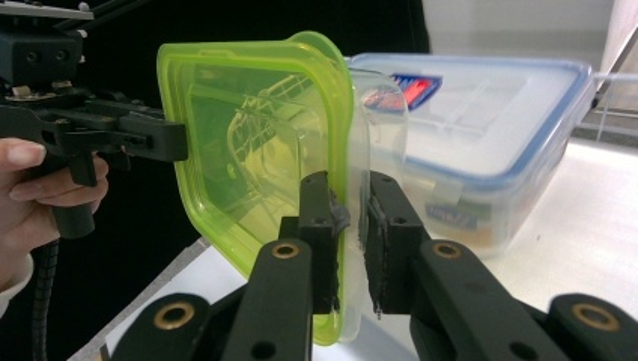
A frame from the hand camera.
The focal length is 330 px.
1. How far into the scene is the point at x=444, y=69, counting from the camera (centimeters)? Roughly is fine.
24 cm
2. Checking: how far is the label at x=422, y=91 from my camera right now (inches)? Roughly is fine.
9 in
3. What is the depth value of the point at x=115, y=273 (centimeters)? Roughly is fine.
113 cm
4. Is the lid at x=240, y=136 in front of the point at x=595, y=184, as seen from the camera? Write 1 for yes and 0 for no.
1
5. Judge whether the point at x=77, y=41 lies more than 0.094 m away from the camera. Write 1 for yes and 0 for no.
1
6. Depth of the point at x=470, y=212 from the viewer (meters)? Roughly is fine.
0.18 m
